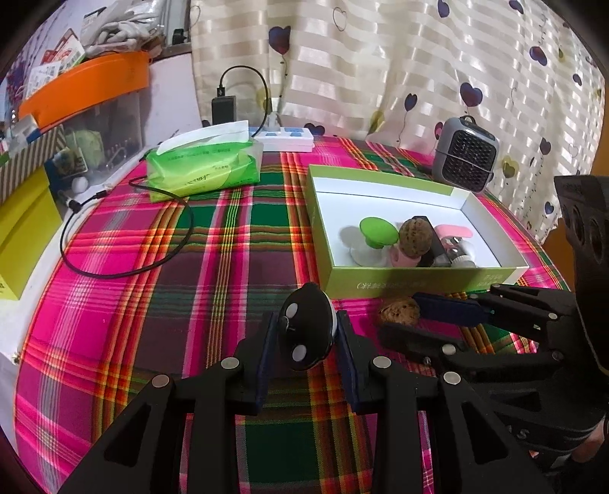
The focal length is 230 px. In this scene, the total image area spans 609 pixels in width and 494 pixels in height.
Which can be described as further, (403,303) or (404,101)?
(404,101)

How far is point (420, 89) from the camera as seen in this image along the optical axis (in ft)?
1.174

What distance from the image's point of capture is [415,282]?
15.8cm

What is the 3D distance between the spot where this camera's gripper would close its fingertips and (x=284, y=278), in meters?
0.051

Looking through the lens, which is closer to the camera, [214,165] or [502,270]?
[502,270]

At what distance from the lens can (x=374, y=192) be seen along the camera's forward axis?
0.267 metres

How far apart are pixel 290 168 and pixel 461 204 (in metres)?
0.259

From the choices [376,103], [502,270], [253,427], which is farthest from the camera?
[376,103]

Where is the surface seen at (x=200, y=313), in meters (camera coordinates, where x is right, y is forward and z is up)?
(-0.071, 0.146, -0.038)

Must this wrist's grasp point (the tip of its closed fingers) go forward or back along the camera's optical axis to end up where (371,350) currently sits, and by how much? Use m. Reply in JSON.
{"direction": "back", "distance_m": 0.044}

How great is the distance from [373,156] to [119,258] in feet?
1.415

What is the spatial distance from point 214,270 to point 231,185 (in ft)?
0.389

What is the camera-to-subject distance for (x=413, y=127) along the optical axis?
44.0 centimetres

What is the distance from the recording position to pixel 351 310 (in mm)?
161

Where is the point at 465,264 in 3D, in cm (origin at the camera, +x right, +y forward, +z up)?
(14.3, 17.2, -0.6)

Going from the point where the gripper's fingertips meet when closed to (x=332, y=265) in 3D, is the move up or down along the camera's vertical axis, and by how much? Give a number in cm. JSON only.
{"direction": "up", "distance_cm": 3.0}

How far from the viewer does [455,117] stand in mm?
284

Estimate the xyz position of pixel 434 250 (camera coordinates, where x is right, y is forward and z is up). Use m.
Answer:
(0.110, 0.177, 0.006)

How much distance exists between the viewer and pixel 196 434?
0.147 ft

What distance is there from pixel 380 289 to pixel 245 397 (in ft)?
0.400

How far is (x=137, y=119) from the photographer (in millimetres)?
322

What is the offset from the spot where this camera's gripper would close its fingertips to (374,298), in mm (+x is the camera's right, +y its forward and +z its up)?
(53, 39, 4)

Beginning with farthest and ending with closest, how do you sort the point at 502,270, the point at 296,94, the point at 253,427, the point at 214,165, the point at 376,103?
the point at 376,103
the point at 296,94
the point at 214,165
the point at 502,270
the point at 253,427

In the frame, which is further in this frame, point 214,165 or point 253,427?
point 214,165

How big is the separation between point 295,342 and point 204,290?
8.6 cm

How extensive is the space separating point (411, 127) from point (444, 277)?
1.464ft

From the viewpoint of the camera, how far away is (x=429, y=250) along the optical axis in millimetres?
180
